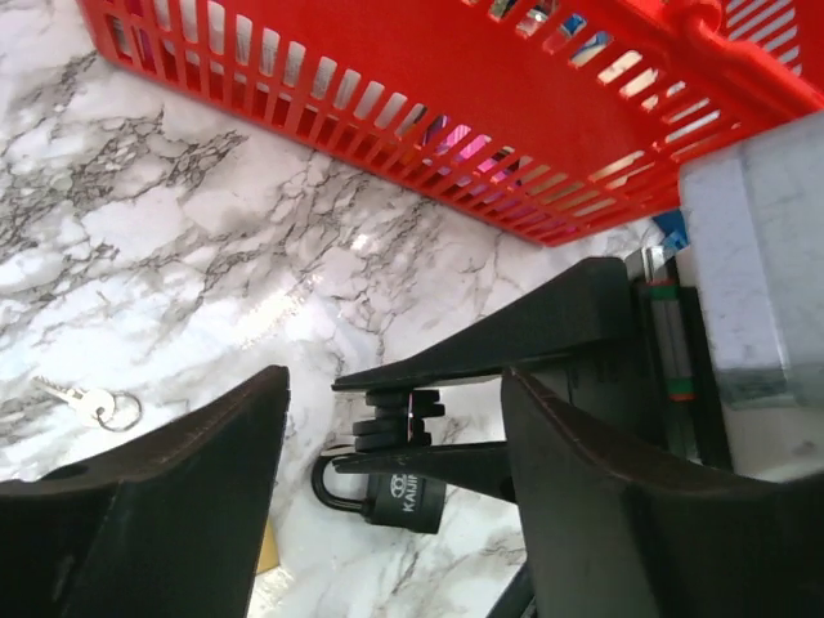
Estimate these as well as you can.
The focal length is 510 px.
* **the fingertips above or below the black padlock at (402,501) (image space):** above
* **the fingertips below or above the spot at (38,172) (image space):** below
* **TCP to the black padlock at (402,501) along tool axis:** 0.034 m
